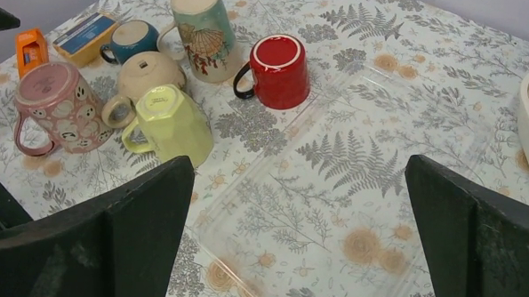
1. State the distance between the gripper fingertips and the red mug at pixel [281, 71].
[1] 24 centimeters
[2] 41 centimeters
[3] 70 centimeters
[4] 120 centimeters
2
2. Would a 30 centimeters advance of the TCP along its approach vector fall short of the yellow-green mug at pixel [174, 124]?
[1] Yes
[2] No
2
3. how far left-right is the yellow-green mug at pixel [174, 124] relative to the hand
[1] left 16 centimeters
[2] right 16 centimeters
1
